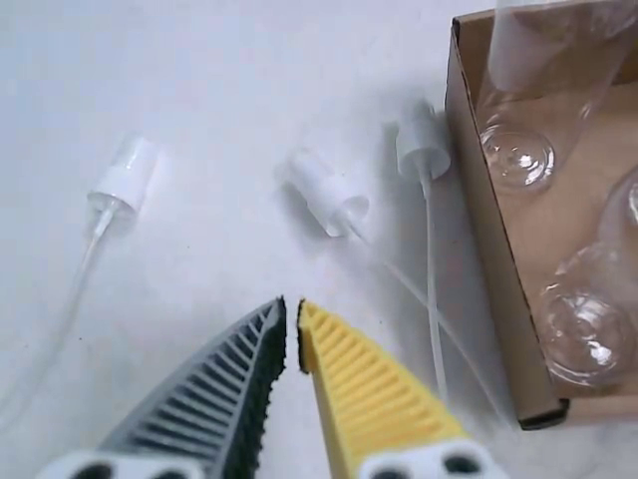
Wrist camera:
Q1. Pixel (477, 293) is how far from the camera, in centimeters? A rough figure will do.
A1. 18

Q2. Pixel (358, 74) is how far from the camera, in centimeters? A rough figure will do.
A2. 25

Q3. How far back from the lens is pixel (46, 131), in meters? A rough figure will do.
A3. 0.27

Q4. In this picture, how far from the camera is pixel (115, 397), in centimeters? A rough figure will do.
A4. 19

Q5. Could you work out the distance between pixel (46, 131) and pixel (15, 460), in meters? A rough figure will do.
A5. 0.18

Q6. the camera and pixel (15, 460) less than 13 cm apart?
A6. no

